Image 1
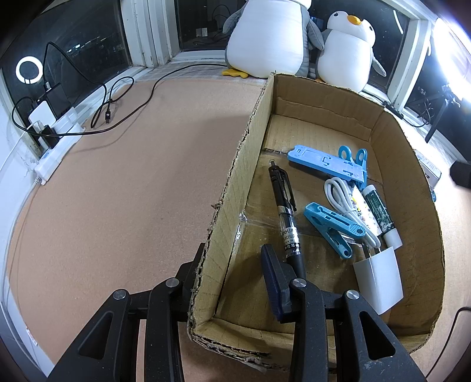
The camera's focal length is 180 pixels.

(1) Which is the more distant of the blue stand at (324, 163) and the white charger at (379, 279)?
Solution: The more distant is the blue stand.
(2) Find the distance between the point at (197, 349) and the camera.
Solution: The point at (197, 349) sits about 95 millimeters away.
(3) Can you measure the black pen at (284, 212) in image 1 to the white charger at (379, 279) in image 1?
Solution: Roughly 93 millimeters in a straight line.
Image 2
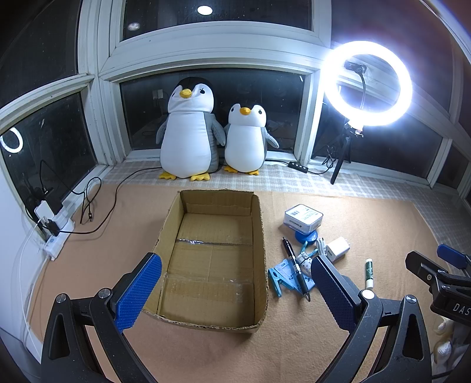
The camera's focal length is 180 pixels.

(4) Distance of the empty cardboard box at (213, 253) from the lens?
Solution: 323 millimeters, roughly.
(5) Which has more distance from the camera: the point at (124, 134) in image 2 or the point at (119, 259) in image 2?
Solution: Probably the point at (124, 134) in image 2.
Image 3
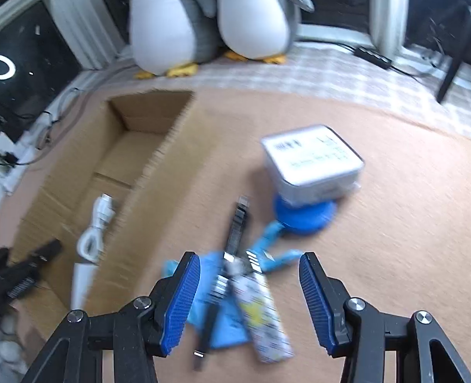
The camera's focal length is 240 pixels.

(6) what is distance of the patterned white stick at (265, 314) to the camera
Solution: Looks like 144 millimeters.
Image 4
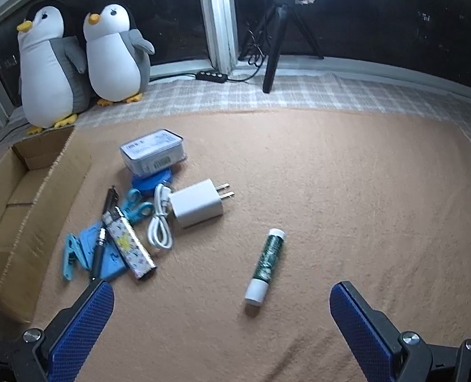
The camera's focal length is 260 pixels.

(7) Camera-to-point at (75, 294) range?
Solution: That's 206 millimeters.
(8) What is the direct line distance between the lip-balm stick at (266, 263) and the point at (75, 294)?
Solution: Just about 192 millimeters.
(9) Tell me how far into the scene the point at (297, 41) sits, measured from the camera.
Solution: 480 millimeters from the camera.
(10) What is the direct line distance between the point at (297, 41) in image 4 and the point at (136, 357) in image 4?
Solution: That's roughly 598 millimeters.
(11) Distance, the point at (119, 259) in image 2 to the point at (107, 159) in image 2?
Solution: It comes to 460 millimeters.
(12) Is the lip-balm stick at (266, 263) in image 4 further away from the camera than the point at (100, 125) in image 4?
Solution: No.
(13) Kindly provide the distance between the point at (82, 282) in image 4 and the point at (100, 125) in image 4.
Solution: The distance is about 302 millimeters.
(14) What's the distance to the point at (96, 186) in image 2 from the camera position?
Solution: Estimated at 473 millimeters.
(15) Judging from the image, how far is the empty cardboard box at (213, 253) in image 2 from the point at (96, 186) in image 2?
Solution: Around 477 millimeters.
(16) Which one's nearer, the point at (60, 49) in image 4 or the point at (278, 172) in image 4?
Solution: The point at (278, 172) in image 4 is in front.
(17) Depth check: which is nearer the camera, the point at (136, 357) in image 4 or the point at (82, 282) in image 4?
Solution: The nearer one is the point at (136, 357) in image 4.
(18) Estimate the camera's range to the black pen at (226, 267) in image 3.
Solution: I'd estimate 168 millimeters.
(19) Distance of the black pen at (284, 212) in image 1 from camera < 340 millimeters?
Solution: Yes.
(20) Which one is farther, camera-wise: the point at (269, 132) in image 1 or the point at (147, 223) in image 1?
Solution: The point at (269, 132) in image 1 is the farther one.
